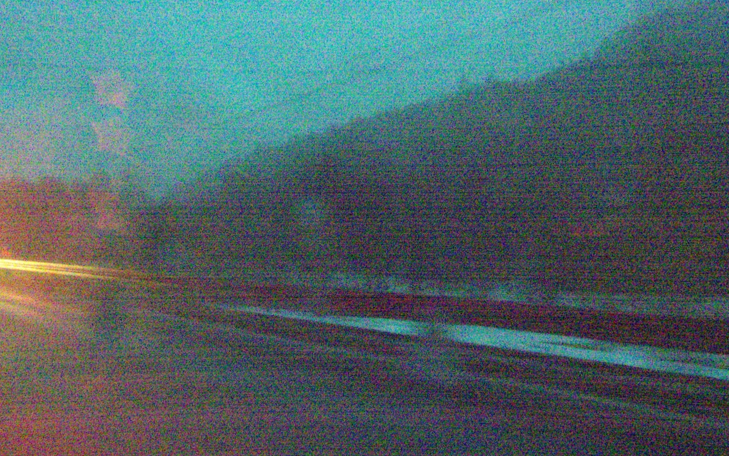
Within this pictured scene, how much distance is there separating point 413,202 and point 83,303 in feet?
230

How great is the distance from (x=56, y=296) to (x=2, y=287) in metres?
4.23

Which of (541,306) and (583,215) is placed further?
(583,215)

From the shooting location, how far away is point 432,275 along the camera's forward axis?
73.9 metres

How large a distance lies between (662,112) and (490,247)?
6326 centimetres

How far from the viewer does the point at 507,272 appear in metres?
68.2

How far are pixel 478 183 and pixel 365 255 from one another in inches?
1064

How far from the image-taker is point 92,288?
14343mm

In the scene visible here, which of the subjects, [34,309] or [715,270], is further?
[715,270]

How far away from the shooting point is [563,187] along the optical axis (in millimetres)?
68139

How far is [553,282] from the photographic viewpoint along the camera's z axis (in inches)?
2735

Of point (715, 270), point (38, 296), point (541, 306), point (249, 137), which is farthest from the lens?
point (715, 270)

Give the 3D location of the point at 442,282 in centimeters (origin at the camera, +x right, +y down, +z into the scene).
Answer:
(1170, 795, 7720)

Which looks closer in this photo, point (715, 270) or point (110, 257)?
point (715, 270)

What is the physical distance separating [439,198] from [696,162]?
222 ft

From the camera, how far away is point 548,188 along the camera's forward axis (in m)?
68.1

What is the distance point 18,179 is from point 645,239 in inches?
3374

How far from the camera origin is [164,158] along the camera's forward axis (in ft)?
10.4

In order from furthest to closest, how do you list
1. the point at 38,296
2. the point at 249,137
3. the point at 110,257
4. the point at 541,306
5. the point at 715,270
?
the point at 110,257 → the point at 715,270 → the point at 38,296 → the point at 541,306 → the point at 249,137

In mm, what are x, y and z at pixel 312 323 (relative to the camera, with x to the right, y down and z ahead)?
(-4284, 7663, 41951)

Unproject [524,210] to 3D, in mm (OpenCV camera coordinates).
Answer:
(20860, -2188, 67684)

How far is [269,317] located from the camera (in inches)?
1810

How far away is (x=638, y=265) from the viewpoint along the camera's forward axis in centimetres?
5546
